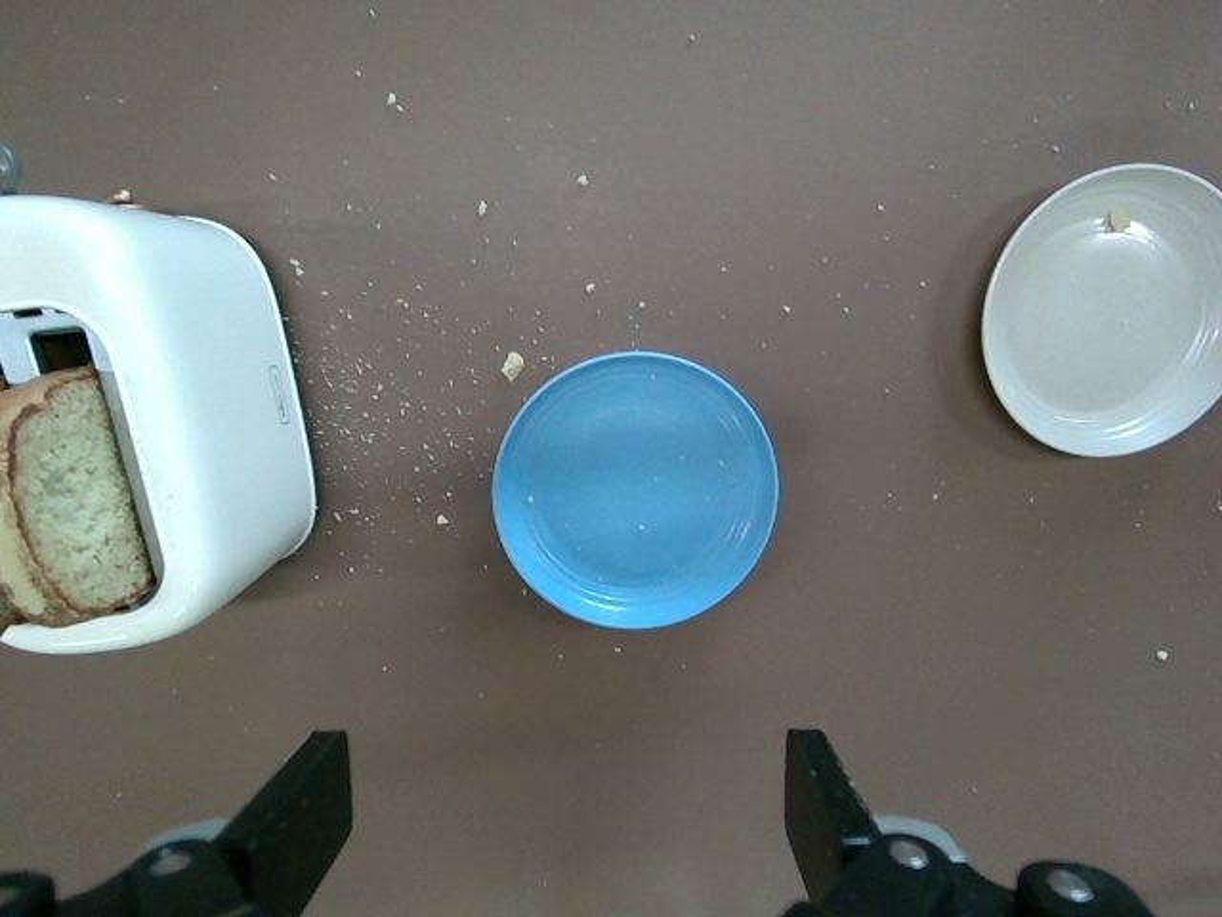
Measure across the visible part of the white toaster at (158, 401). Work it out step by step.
Real size: about 22.2 cm
Edge pixels: (158, 213), (158, 639)
Apparent size = 639 - 213 = 426 px
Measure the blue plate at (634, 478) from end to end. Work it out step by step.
Real size: about 19.8 cm
Edge pixels: (493, 490), (778, 490)
Apparent size = 778 - 493 = 285 px
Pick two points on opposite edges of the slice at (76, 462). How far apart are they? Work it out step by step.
Real size: about 11.3 cm
Edge pixels: (76, 369), (76, 621)
Apparent size = 621 - 369 = 252 px
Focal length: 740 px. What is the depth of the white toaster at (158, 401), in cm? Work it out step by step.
Distance = focal length * real size / apparent size = 740 * 22.2 / 426 = 38.6 cm
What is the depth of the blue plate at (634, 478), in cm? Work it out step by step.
Distance = focal length * real size / apparent size = 740 * 19.8 / 285 = 51.4 cm
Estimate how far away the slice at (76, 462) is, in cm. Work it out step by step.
Distance = focal length * real size / apparent size = 740 * 11.3 / 252 = 33.2 cm
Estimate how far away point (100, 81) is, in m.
0.459
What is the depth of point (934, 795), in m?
0.608
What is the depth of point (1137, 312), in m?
0.517
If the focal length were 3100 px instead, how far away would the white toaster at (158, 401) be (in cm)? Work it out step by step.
Distance = focal length * real size / apparent size = 3100 * 22.2 / 426 = 161.5 cm
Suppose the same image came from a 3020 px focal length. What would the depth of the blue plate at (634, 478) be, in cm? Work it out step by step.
Distance = focal length * real size / apparent size = 3020 * 19.8 / 285 = 209.8 cm
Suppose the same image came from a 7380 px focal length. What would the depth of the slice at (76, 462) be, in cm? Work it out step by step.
Distance = focal length * real size / apparent size = 7380 * 11.3 / 252 = 330.9 cm
